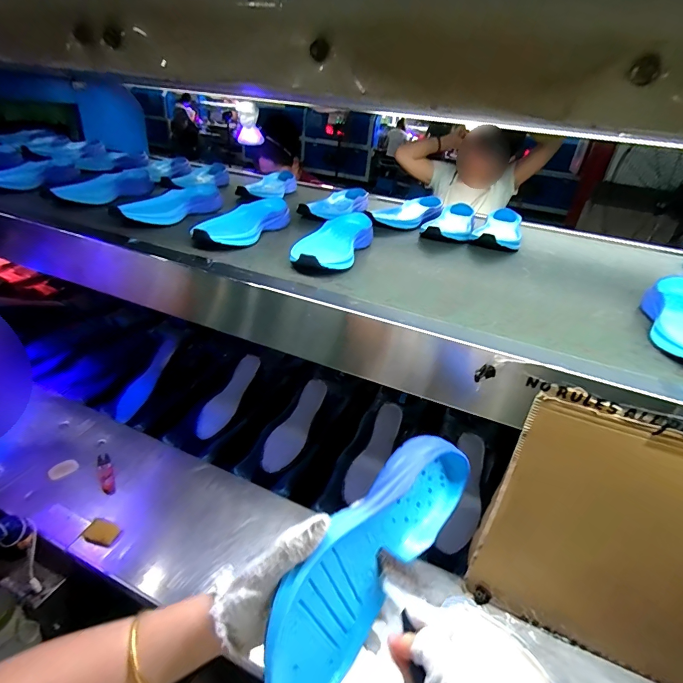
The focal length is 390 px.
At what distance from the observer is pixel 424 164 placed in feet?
5.199

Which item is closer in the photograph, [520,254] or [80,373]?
[520,254]

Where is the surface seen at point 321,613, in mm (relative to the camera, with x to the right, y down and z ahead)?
(-16, 221, 315)

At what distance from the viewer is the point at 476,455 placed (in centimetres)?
81.5

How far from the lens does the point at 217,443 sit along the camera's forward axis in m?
0.911

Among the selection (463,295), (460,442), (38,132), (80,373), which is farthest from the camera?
(38,132)

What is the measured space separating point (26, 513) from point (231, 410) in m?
0.415

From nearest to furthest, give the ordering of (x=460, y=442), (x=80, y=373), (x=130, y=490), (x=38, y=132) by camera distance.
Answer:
(x=130, y=490) → (x=460, y=442) → (x=80, y=373) → (x=38, y=132)

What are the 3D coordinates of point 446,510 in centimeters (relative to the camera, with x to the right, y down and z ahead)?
(11.0, 17.6, 40.4)

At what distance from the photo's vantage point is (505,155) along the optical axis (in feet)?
4.469

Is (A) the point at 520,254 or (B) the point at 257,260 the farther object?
(A) the point at 520,254

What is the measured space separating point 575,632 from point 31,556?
0.821m

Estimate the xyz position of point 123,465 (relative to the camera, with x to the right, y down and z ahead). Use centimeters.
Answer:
(-44.1, 25.1, 78.2)

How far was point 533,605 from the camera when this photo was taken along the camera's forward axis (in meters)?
0.576

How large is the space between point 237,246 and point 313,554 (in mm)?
512

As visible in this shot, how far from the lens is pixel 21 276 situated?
1664 millimetres

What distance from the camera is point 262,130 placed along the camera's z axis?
1509 mm

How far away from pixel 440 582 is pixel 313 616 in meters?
0.405

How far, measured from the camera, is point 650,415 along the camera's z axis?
40.1cm

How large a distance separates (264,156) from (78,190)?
0.938 m

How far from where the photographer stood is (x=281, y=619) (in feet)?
0.945

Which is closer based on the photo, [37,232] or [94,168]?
[37,232]

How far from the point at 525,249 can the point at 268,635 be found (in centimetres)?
83.5
